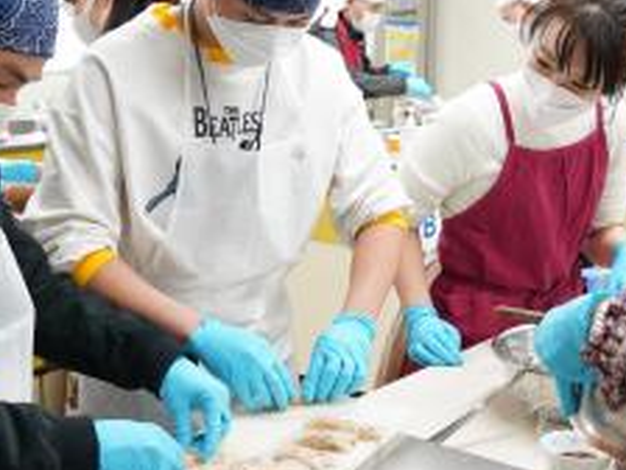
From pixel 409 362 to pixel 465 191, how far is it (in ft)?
1.41

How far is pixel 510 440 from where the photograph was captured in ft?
5.72

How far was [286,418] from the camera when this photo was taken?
1.85 m

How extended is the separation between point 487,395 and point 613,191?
0.89 m

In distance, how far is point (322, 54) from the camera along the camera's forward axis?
2224 millimetres

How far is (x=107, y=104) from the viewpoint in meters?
1.96

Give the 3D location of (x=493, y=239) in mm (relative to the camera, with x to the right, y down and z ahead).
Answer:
(420, 10, 2415)

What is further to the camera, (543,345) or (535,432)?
(535,432)

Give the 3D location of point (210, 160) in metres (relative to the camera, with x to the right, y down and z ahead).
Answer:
(-0.19, -0.14, 2.00)

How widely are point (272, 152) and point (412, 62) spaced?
5.30m

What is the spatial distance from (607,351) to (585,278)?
130 cm

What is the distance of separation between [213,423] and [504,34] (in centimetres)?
571

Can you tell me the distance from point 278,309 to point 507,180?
0.61 meters

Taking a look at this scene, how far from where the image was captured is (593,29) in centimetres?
219

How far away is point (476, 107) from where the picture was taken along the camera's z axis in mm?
2366

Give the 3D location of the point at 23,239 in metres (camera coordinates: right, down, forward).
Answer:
(-0.45, 0.00, 1.72)

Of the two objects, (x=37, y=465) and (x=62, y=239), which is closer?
(x=37, y=465)

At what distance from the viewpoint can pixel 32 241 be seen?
1731 millimetres

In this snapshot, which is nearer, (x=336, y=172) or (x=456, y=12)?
(x=336, y=172)

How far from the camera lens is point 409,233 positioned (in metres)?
2.28

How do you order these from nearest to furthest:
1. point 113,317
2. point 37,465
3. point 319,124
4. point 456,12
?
1. point 37,465
2. point 113,317
3. point 319,124
4. point 456,12

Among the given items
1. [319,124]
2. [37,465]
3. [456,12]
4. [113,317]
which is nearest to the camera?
[37,465]

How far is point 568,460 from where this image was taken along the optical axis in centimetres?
159
